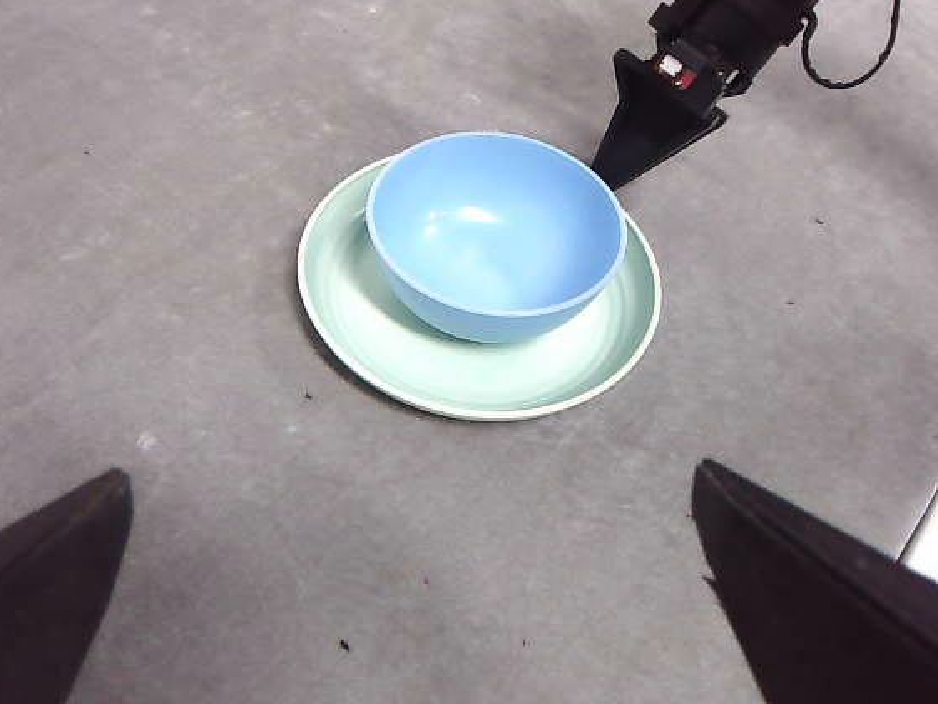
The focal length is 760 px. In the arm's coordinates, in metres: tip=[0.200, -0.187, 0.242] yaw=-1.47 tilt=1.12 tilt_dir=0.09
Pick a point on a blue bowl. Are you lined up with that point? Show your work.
Blue bowl: at (497, 234)
Where the gripper would land, going straight down: below the picture
Error right in the picture ≈ 0.053 m
Error up in the picture ≈ 0.284 m
Picture right, in the arm's axes = (cos(yaw), sin(yaw)) = (cos(-1.47), sin(-1.47)) = (0.101, -0.995)
Picture up, in the arm's axes = (-sin(yaw), cos(yaw)) = (0.995, 0.101)
Move = error right * picture right + error up * picture up = 0.053 * (0.101, -0.995) + 0.284 * (0.995, 0.101) = (0.288, -0.024) m
Goal = tip + move = (0.200, -0.187) + (0.288, -0.024) = (0.488, -0.211) m
Distance to move = sqrt(0.288^2 + (-0.024)^2) = 0.289 m
Lined up (within 0.02 m)? 0.289 >= 0.02, so no
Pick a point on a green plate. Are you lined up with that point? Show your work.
Green plate: at (448, 377)
Where the gripper would land, going straight down: below the picture
Error right in the picture ≈ 0.019 m
Error up in the picture ≈ 0.181 m
Picture right, in the arm's axes = (cos(yaw), sin(yaw)) = (cos(-1.47), sin(-1.47)) = (0.101, -0.995)
Picture up, in the arm's axes = (-sin(yaw), cos(yaw)) = (0.995, 0.101)
Move = error right * picture right + error up * picture up = 0.019 * (0.101, -0.995) + 0.181 * (0.995, 0.101) = (0.182, -0.001) m
Goal = tip + move = (0.200, -0.187) + (0.182, -0.001) = (0.382, -0.188) m
Distance to move = sqrt(0.182^2 + (-0.001)^2) = 0.182 m
Lined up (within 0.02 m)? 0.182 >= 0.02, so no
